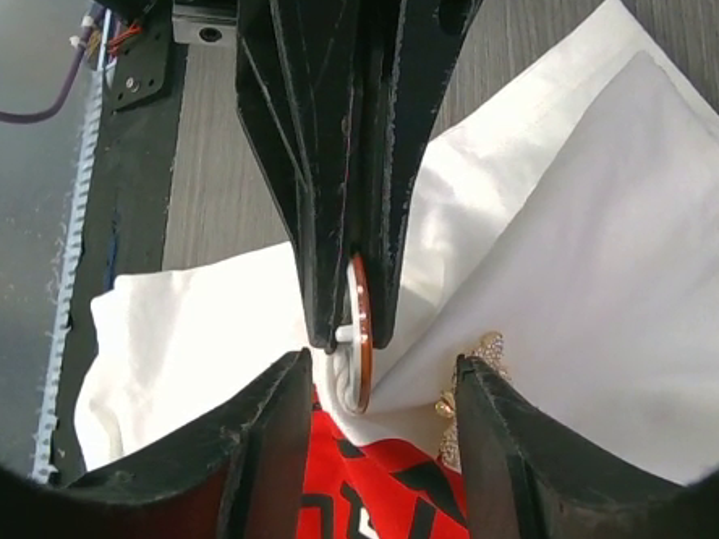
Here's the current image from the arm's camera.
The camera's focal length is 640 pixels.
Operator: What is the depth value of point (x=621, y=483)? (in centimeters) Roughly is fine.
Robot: 7
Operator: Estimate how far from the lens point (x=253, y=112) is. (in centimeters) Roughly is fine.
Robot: 18
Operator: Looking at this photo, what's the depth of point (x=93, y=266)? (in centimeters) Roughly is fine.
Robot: 50
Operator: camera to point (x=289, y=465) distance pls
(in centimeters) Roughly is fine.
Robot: 12
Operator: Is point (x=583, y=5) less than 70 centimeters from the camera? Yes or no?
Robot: Yes.
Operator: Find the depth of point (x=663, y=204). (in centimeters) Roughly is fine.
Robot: 23
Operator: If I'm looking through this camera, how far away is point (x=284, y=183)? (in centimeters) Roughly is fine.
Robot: 17
